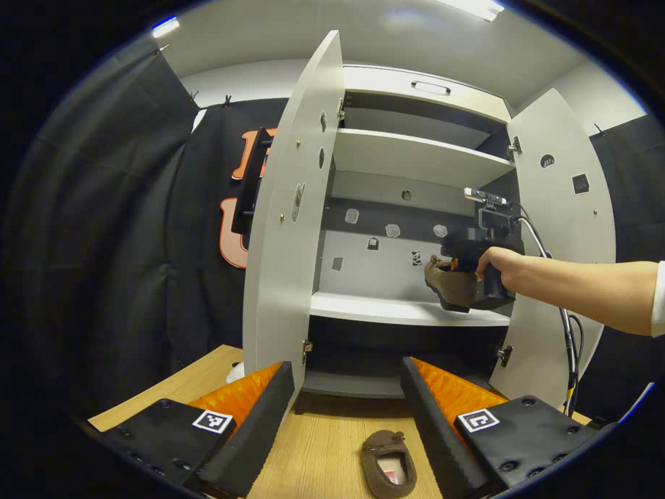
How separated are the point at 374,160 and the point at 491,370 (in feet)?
2.45

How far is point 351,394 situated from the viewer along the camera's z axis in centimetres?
39.0

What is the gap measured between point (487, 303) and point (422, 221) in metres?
0.50

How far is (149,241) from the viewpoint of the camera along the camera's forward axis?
2.348 feet

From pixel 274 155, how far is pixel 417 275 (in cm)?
66.7

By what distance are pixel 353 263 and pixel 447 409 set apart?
0.68m

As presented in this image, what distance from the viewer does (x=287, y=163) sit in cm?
21.9

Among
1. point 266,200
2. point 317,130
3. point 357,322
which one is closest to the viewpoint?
point 266,200

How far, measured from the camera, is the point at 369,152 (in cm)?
60.4

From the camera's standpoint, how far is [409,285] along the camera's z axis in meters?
0.74

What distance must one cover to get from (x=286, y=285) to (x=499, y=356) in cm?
51.7

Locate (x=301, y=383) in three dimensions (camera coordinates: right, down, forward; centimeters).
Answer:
(-6.8, 30.9, 39.8)

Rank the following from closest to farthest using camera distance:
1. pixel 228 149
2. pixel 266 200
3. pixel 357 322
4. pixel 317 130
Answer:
pixel 266 200 < pixel 317 130 < pixel 357 322 < pixel 228 149

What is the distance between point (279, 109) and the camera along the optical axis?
0.93 m

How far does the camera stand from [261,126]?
91.7 cm

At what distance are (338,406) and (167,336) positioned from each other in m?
0.79

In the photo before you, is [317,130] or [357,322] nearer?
[317,130]

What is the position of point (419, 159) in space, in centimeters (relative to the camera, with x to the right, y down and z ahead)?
(24.2, -29.5, 58.4)

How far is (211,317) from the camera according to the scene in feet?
2.94

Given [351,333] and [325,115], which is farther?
[351,333]

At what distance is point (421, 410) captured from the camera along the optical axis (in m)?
0.08

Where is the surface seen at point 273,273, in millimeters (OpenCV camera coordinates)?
(-57, 26, 218)

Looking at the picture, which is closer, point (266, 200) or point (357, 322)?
point (266, 200)
